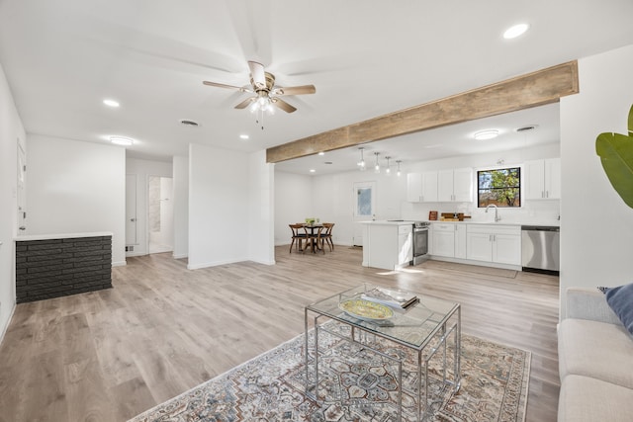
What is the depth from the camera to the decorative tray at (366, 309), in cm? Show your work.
Edges: (339, 304), (392, 316)
Real span across the line of sight ~ 35.8 cm
Span in the image = sqrt((392 - 339)**2 + (316 - 304)**2) = 54 px
Focal length ~ 250 px
Depth = focal length * real span / span in the image = 250 * 35.8 / 54 = 165.7 cm
